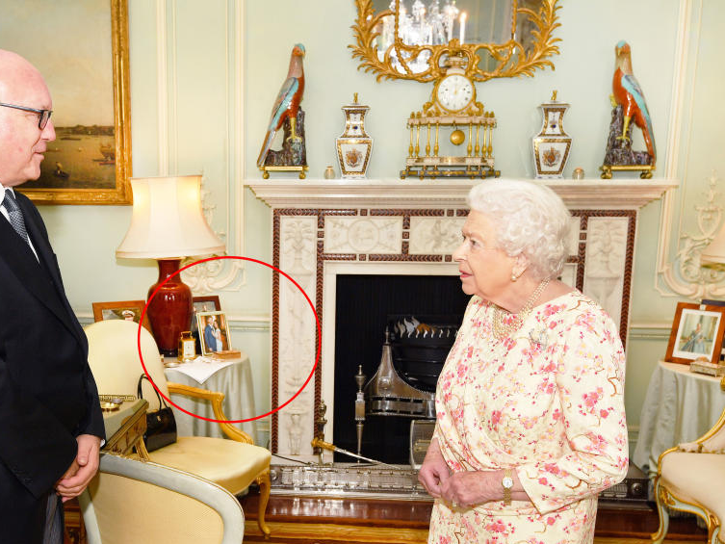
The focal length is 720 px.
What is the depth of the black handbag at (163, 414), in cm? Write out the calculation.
Edges: (143, 374), (153, 451)
Physical span ≈ 31.8 cm
Span in pixels = √((153 - 143)² + (451 - 374)²) = 78 px
Depth = focal length × physical span / span in pixels = 720 × 31.8 / 78 = 293.5 cm
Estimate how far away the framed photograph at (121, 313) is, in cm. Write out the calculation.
Edges: (92, 308), (144, 305)
Physical span ≈ 29.0 cm
Span in pixels = √((144 - 92)² + (308 - 305)²) = 52 px
Depth = focal length × physical span / span in pixels = 720 × 29.0 / 52 = 401.5 cm
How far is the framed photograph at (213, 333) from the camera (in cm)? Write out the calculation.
Edges: (211, 311), (217, 352)
Physical span ≈ 23.1 cm
Span in pixels = √((217 - 211)² + (352 - 311)²) = 41 px
Depth = focal length × physical span / span in pixels = 720 × 23.1 / 41 = 405.7 cm
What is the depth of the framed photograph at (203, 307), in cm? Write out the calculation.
Edges: (197, 295), (196, 338)
Physical span ≈ 24.5 cm
Span in pixels = √((197 - 196)² + (338 - 295)²) = 43 px
Depth = focal length × physical span / span in pixels = 720 × 24.5 / 43 = 410.2 cm
